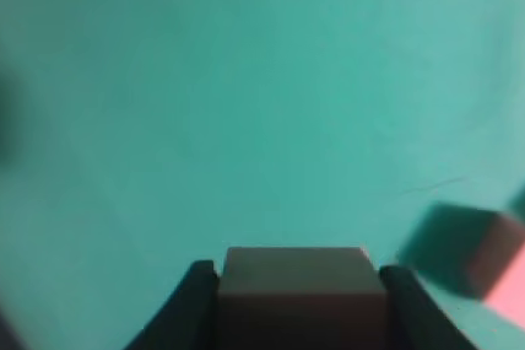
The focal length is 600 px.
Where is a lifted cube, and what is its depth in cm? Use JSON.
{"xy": [298, 330], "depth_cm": 10.5}
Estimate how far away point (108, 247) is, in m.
0.243
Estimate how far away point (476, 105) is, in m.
0.235
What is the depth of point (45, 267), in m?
0.245
